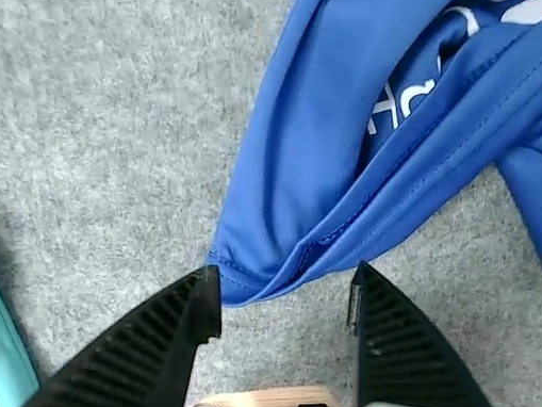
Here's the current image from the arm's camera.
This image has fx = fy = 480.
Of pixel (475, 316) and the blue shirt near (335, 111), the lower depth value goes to the blue shirt near (335, 111).
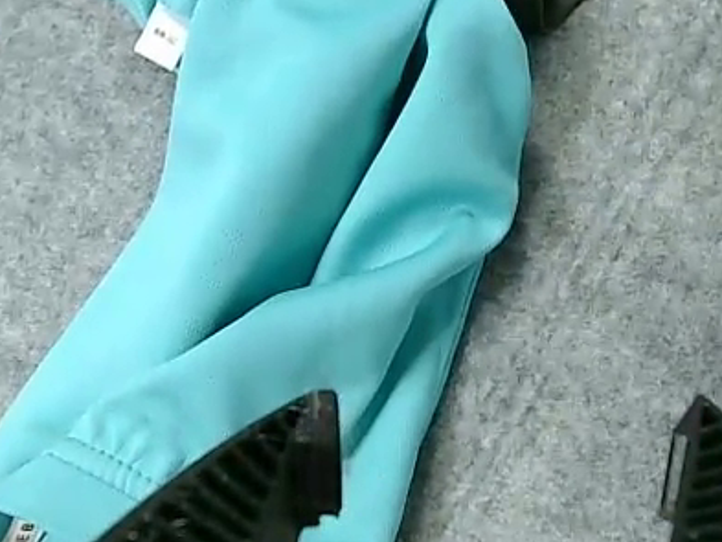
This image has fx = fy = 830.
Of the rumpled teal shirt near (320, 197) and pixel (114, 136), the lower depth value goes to the rumpled teal shirt near (320, 197).
